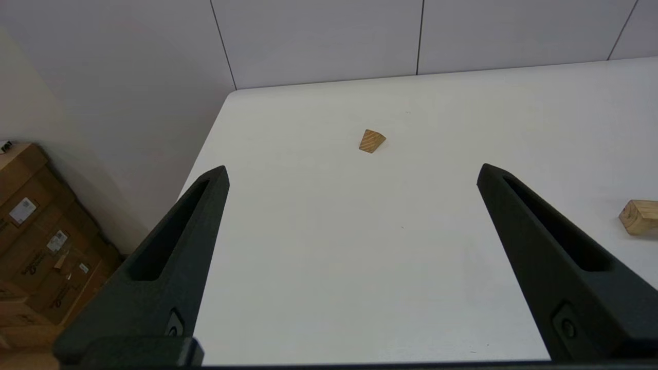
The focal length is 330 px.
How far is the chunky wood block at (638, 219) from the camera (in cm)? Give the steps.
Actual size ≈ 3.9 cm
Endpoints: (638, 200), (638, 234)
Size in the image = 234 - 200 = 34 px
Distance = focal length * actual size / size in the image = 330 * 3.9 / 34 = 37.9 cm
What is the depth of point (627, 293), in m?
0.068
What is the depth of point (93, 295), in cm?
109.0
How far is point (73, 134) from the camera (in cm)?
87.9
